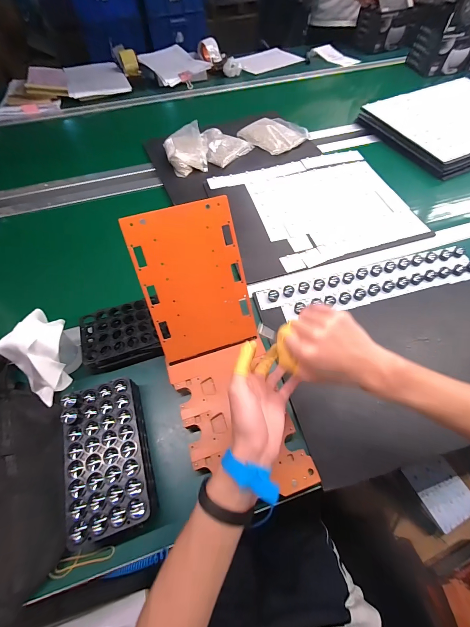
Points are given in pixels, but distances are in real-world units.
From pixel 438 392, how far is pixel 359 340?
0.315 feet

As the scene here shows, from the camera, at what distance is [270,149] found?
0.804 m

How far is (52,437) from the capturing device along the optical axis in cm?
42.6

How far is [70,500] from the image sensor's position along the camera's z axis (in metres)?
0.352

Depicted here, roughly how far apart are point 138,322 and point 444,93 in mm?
1287

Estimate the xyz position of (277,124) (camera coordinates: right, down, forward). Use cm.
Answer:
(13.2, -58.8, 84.6)

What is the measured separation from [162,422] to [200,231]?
322 millimetres

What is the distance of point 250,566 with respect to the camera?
0.500 meters

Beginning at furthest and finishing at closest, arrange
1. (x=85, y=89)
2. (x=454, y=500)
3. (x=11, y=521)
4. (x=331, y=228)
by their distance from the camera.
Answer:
(x=85, y=89) > (x=454, y=500) > (x=331, y=228) > (x=11, y=521)

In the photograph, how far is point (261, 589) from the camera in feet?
1.570

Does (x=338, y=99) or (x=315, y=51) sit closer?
(x=315, y=51)

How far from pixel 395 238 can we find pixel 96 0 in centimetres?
228.3

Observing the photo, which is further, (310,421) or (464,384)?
(310,421)

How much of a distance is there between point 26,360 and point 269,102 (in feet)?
5.594

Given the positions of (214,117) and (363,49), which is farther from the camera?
(214,117)

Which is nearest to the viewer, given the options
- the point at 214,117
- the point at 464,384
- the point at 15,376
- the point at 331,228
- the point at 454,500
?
the point at 464,384

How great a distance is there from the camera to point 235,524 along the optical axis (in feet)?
0.973

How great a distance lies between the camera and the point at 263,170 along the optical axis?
2.498 ft

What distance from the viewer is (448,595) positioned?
2.213 ft

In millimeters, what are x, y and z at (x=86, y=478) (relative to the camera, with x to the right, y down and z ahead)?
(-197, 218, 360)

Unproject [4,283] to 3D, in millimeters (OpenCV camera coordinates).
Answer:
(-666, -87, 785)

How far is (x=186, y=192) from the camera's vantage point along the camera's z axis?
2.509 feet

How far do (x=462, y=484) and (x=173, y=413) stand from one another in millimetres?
923
